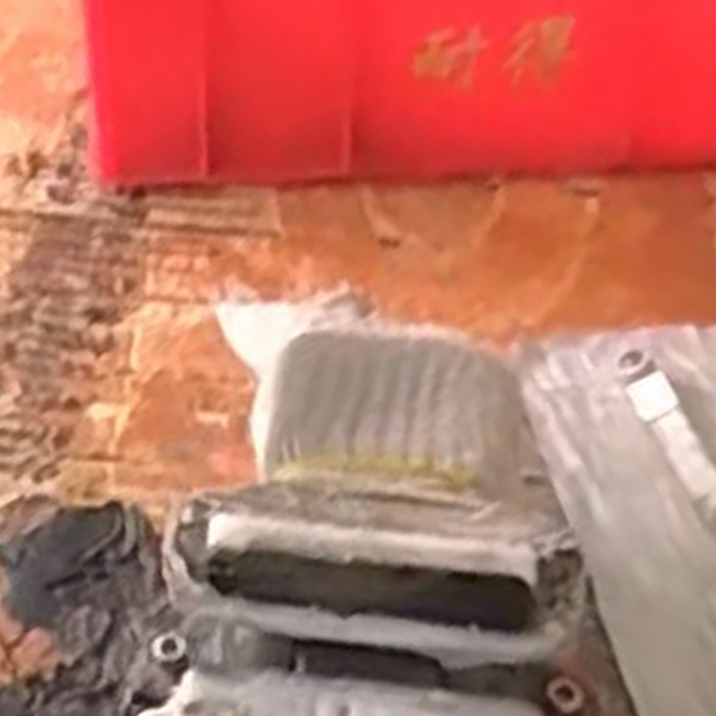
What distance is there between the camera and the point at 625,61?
2.381ft

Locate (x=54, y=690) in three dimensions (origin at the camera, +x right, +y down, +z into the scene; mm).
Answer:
(-102, 111, 506)

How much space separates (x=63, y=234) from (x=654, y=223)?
279mm

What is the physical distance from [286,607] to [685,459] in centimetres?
24.3

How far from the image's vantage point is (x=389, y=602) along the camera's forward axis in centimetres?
39.1

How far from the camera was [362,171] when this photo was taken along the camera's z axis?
74.6 centimetres

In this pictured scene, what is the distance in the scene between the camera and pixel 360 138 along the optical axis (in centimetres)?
73.5

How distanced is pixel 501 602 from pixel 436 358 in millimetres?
100

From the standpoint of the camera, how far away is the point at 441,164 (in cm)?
75.0

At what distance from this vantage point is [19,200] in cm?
72.1

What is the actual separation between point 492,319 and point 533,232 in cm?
7.3

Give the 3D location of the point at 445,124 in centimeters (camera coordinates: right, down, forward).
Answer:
(4.3, -11.4, 73.8)

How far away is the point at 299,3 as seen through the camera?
2.216 feet

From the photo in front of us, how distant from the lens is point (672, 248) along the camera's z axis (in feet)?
2.33

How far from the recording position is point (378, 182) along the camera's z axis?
29.20 inches

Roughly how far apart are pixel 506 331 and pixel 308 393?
0.731 ft

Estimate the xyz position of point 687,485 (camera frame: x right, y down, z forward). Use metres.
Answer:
(0.123, 0.047, 0.589)
